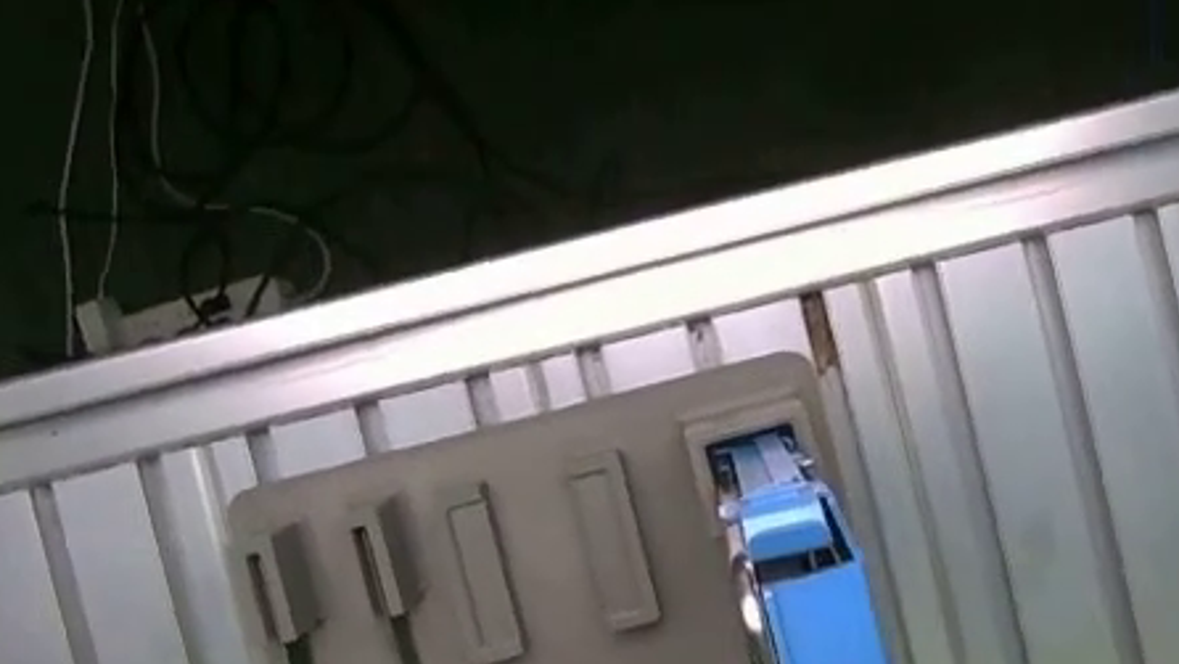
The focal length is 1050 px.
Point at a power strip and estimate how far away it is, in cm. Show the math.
Location: (104, 326)
Opposite edges: (81, 329), (290, 300)
Size in pixels = √((290 - 81)² + (329 - 300)²) = 211 px
Physical size ≈ 23.3 cm
Distance from the camera = focal length · physical size / size in pixels = 1050 · 23.3 / 211 = 115.9 cm
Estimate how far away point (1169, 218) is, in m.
0.362
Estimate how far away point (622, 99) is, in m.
1.187
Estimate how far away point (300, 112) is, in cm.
119.3
